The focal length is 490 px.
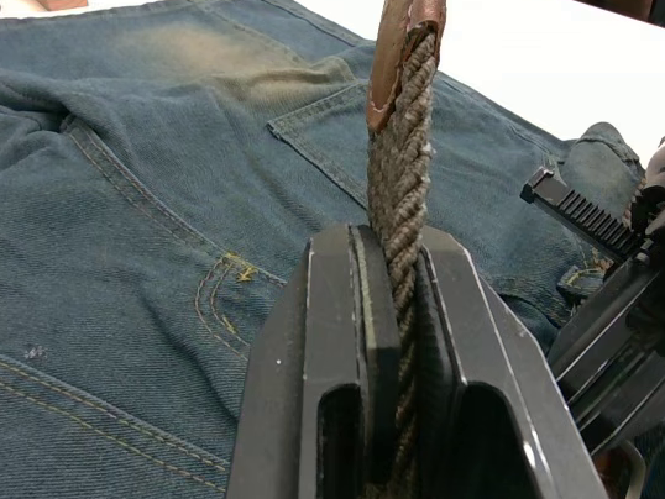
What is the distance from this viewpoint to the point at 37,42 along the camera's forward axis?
361 mm

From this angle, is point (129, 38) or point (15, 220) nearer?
point (15, 220)

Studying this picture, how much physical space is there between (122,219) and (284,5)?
33.8 centimetres

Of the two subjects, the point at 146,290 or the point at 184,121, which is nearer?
the point at 146,290

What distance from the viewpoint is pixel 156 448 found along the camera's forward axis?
168 mm

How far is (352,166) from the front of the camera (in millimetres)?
298

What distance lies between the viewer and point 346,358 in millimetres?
59

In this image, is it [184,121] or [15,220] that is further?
[184,121]

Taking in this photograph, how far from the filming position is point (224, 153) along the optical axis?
0.284 meters

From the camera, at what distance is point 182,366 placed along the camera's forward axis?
7.46 inches

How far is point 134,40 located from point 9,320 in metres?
0.279

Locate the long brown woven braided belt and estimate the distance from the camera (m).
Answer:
[404,177], 0.073 m

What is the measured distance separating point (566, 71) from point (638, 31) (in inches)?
8.78

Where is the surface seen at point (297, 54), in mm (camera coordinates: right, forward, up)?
(-30, 403, 163)

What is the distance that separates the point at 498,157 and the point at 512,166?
0.038 feet

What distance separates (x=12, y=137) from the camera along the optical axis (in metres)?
0.266

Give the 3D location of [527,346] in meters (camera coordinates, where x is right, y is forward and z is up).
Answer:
(0.025, 0.062, -0.012)

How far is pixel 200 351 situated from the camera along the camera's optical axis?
0.192m
